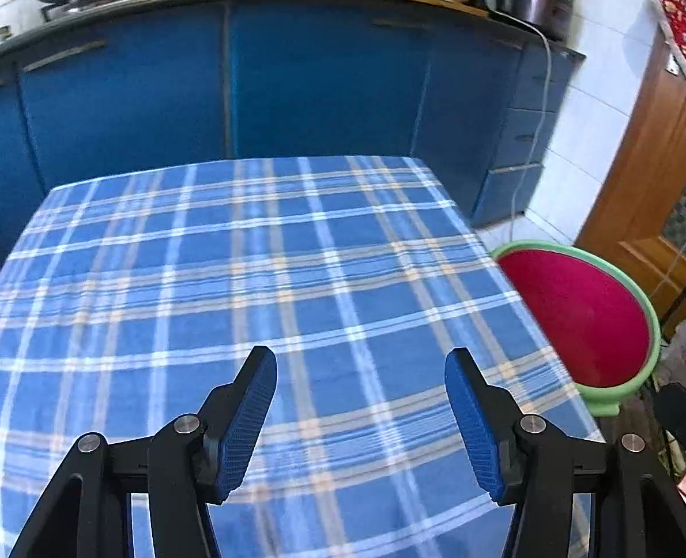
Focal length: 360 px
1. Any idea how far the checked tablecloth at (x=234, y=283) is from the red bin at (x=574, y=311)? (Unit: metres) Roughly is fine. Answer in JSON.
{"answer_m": 0.46}
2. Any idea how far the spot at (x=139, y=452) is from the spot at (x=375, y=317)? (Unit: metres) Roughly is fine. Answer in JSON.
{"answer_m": 0.23}
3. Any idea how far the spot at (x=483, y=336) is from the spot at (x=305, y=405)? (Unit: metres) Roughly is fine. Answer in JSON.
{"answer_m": 0.15}
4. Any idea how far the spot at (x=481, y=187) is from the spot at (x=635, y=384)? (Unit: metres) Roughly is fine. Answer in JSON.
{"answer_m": 1.02}
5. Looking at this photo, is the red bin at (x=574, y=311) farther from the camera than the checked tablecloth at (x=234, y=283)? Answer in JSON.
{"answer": true}
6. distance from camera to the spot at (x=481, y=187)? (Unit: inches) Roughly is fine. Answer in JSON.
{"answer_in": 46}
